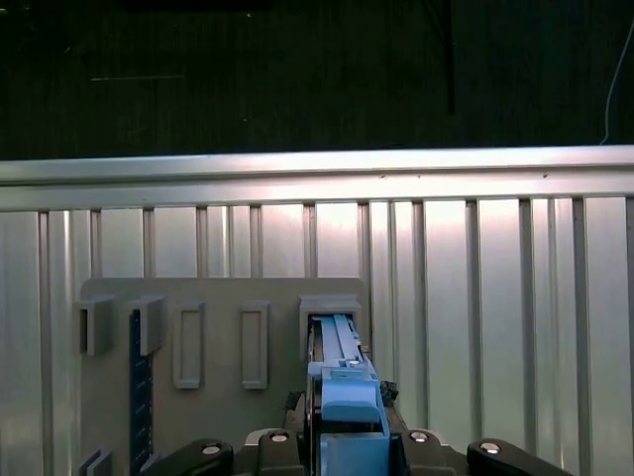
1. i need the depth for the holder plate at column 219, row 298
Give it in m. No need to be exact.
0.28
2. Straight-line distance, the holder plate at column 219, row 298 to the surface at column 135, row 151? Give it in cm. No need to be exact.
98
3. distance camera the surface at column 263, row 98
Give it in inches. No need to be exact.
43
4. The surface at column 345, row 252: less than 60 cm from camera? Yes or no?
Yes
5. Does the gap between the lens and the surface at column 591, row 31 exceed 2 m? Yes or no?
No
